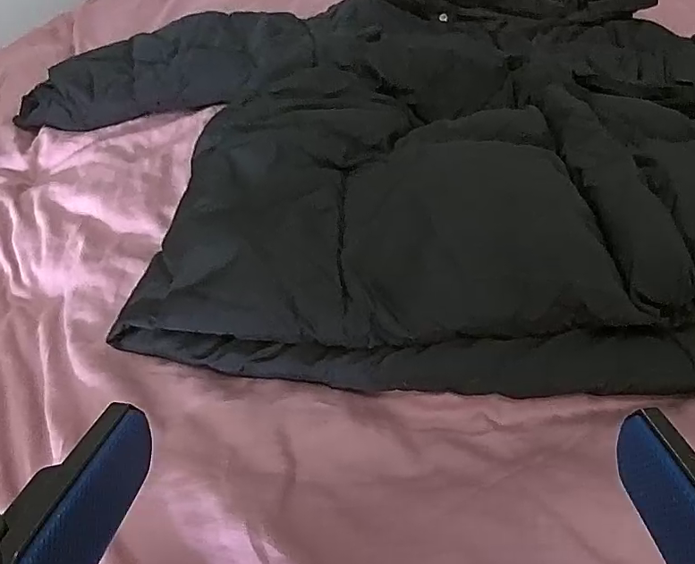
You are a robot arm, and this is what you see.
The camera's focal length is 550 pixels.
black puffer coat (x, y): 509,197
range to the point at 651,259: 28.2 cm
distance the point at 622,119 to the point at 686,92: 10.9 cm
